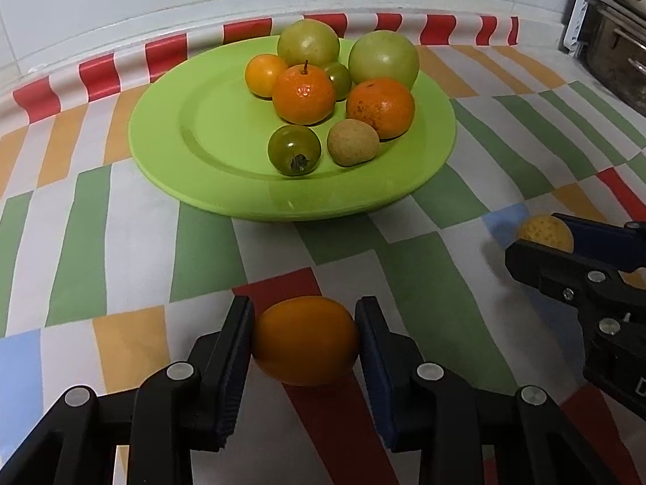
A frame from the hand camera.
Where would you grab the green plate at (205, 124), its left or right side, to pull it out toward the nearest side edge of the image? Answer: Left
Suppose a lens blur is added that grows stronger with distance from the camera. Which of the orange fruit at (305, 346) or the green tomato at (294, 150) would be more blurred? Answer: The green tomato
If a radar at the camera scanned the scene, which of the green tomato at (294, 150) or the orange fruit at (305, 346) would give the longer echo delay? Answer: The green tomato
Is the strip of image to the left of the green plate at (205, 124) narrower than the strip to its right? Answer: Yes
